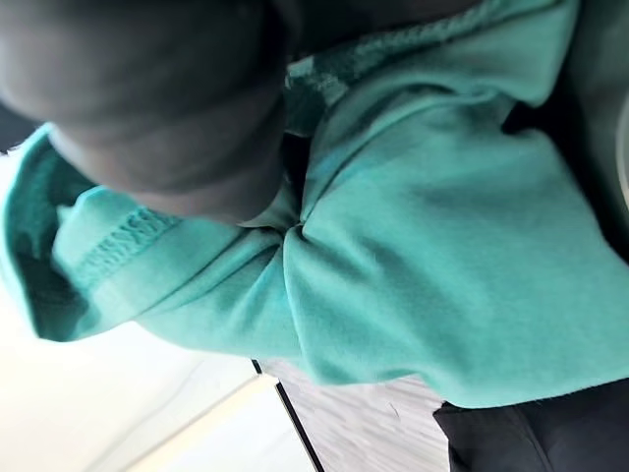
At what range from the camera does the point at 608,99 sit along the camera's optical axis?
83 mm

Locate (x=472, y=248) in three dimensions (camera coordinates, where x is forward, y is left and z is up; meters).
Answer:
(0.090, -0.050, 0.000)

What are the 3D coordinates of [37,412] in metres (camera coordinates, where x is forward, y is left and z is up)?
(1.394, 1.287, -0.790)

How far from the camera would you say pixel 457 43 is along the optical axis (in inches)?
3.36

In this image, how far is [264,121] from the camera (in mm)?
87

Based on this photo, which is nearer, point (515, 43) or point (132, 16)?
point (132, 16)

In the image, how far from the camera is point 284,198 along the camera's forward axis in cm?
10.8

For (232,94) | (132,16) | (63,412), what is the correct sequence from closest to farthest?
1. (132,16)
2. (232,94)
3. (63,412)

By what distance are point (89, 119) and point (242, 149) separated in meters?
0.037

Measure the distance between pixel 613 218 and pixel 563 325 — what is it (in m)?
0.040

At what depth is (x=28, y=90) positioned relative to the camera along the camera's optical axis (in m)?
0.061

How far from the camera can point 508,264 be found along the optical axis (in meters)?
0.092

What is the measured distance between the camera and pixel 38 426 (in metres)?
1.394

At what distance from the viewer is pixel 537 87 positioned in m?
0.087

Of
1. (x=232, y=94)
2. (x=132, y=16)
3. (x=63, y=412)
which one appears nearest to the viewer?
(x=132, y=16)

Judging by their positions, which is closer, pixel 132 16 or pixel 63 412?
pixel 132 16

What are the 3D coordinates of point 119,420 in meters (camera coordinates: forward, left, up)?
(1.582, 1.002, -0.925)

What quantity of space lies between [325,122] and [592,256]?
0.298 ft

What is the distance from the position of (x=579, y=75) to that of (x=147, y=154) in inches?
4.99

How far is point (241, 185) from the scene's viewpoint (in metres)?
0.097

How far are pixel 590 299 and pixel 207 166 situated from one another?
12.2 cm

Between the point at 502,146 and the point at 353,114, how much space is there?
46 millimetres
